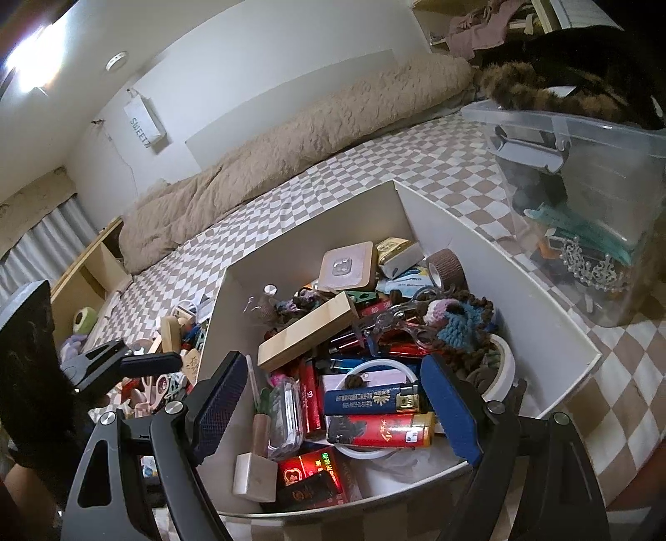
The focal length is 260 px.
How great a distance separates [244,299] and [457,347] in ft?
0.921

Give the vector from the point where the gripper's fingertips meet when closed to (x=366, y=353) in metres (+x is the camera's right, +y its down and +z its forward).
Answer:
(0.027, 0.024, 0.100)

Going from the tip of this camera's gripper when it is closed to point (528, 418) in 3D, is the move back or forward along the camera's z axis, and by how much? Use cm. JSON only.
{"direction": "back", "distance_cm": 6.7}

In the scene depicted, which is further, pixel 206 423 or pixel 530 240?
pixel 530 240

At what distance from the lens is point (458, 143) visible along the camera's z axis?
1.885ft

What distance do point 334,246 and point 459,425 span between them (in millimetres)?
299

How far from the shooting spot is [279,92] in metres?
0.954

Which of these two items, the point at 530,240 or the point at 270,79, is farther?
the point at 270,79

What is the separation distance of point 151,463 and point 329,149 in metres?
1.038

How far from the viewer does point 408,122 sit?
813mm

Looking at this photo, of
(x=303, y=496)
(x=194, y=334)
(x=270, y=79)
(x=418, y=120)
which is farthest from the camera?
(x=270, y=79)

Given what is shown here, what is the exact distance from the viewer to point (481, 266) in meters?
0.187

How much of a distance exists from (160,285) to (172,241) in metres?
0.302

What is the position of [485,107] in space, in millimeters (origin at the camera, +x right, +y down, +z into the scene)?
(155, -186, 184)

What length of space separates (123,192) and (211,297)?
126.8cm

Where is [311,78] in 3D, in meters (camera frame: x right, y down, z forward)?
(-0.118, -1.003, 0.932)

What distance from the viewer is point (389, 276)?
0.965 feet

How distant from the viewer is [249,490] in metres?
0.142

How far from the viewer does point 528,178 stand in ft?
0.667

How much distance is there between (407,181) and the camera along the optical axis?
20.83 inches

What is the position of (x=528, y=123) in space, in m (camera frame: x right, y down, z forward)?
(0.150, -0.127, 0.127)

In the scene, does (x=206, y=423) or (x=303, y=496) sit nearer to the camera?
(x=206, y=423)

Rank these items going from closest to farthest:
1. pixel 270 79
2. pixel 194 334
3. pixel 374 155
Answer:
1. pixel 194 334
2. pixel 374 155
3. pixel 270 79

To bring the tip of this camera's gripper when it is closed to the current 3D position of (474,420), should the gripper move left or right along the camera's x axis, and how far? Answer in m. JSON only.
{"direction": "right", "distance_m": 0.042}

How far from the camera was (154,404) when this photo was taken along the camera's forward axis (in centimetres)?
33.7

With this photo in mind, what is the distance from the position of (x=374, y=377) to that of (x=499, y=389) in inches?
3.93

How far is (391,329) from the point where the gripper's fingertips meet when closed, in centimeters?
9.6
